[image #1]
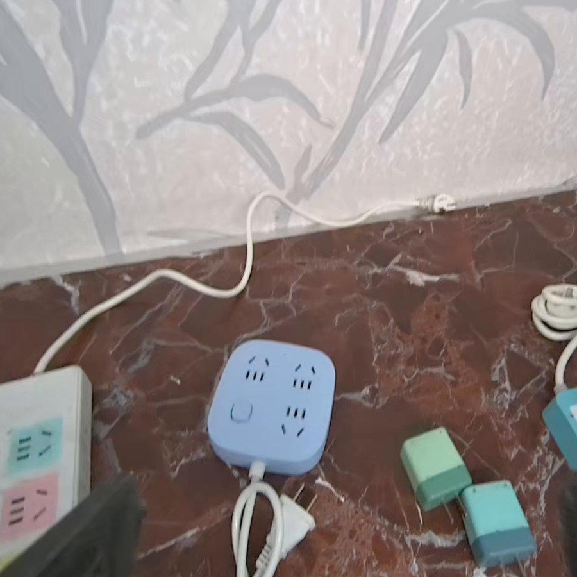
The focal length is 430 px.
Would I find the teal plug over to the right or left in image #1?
Right
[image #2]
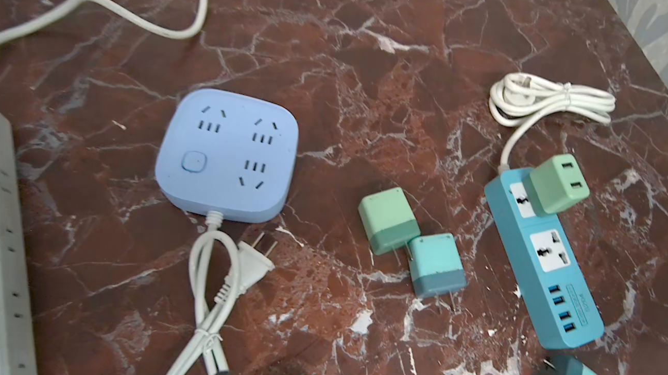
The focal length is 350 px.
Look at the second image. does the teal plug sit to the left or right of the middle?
Right
